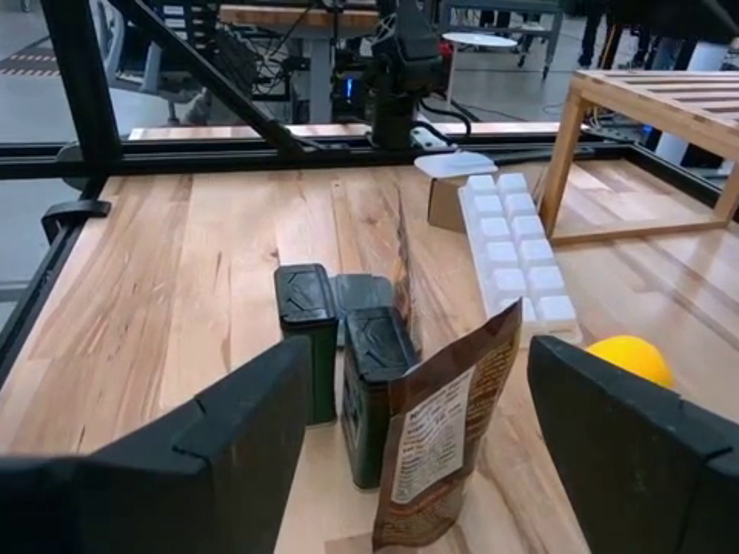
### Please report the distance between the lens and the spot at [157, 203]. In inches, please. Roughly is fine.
approx. 21 inches

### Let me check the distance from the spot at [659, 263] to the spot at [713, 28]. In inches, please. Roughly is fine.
approx. 9 inches

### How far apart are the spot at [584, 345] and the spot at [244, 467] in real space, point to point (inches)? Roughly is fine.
approx. 14 inches

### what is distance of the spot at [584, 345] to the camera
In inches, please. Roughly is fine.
approx. 15 inches

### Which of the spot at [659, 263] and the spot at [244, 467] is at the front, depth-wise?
the spot at [244, 467]

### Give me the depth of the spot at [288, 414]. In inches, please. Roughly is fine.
approx. 3 inches

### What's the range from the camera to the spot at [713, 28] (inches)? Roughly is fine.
approx. 12 inches

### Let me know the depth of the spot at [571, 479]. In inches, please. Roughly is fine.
approx. 3 inches

